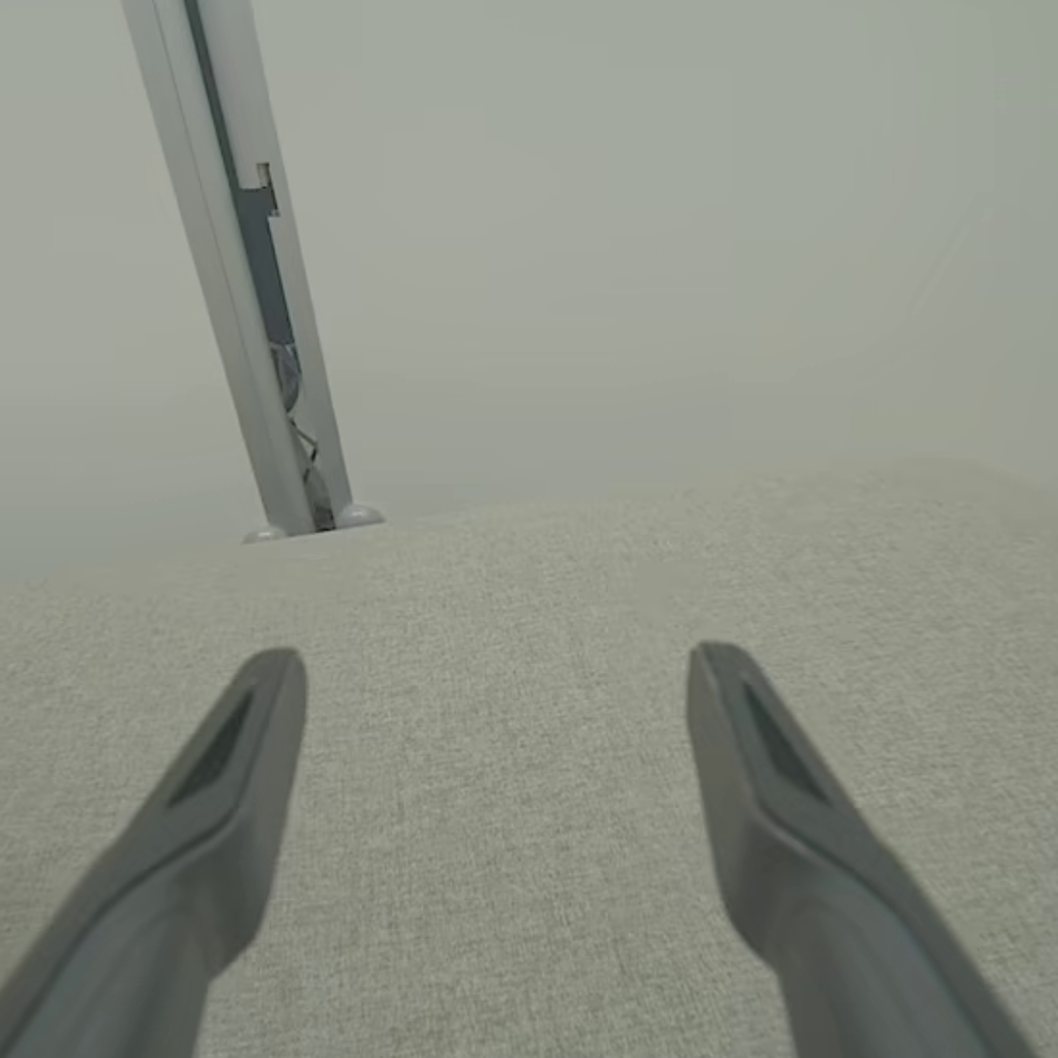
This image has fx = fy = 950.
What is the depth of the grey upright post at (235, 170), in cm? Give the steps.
Physical size ≈ 8.0 cm
Edge pixels: (172, 186), (286, 159)
Size in the image = √((286 − 172)² + (186 − 159)²) = 117 px
Depth = focal length × physical size ÷ size in the image = 950 × 8.0 ÷ 117 = 65.0 cm
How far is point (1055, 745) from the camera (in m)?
0.28
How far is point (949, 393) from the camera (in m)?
0.78
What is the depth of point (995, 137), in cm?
68.3
